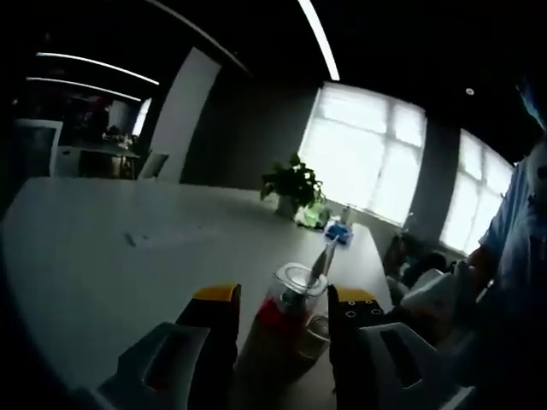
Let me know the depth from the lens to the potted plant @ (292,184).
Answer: Roughly 106.4 centimeters.
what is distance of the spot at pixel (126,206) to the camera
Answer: Roughly 43.6 centimeters.
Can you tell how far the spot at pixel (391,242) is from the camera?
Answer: Roughly 205.5 centimeters.
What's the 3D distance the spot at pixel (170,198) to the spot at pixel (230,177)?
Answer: Roughly 235.8 centimeters.
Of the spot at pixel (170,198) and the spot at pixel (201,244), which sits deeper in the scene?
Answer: The spot at pixel (170,198).
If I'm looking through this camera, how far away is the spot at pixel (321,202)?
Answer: Roughly 117.5 centimeters.
